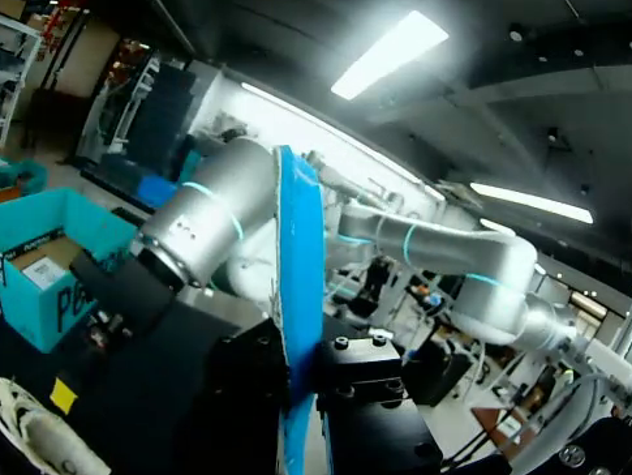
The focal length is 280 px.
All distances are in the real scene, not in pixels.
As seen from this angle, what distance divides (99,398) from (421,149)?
558.7 centimetres

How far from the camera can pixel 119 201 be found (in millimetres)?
1250

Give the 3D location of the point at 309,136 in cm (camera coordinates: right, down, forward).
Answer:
(-10.4, -177.5, 464.4)

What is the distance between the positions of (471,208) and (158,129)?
6.014 metres

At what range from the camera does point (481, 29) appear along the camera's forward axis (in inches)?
60.37

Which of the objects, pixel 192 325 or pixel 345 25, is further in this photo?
pixel 345 25

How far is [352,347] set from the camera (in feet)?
0.293

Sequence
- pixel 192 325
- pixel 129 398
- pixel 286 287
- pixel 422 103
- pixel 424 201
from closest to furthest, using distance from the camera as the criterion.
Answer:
pixel 286 287 → pixel 129 398 → pixel 192 325 → pixel 422 103 → pixel 424 201

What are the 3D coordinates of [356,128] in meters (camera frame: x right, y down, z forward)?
(0.744, -1.941, 4.659)

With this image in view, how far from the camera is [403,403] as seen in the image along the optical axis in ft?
0.226

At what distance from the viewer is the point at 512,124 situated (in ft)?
8.260

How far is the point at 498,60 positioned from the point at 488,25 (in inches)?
16.54

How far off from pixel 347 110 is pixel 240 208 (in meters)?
4.864

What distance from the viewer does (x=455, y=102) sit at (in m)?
2.639

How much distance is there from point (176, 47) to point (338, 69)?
2.829 m

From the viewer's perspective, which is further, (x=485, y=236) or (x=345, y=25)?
(x=345, y=25)

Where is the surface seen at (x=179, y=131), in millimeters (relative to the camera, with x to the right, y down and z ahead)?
(-904, -693, 1568)

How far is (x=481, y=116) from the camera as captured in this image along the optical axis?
9.064 ft

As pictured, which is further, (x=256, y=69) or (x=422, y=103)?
(x=256, y=69)

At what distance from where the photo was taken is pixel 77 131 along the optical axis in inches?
107.38

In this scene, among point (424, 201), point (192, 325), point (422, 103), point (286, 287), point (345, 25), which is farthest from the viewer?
point (424, 201)

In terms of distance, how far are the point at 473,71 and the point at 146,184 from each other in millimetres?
3072

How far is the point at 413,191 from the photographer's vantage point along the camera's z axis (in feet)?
17.235
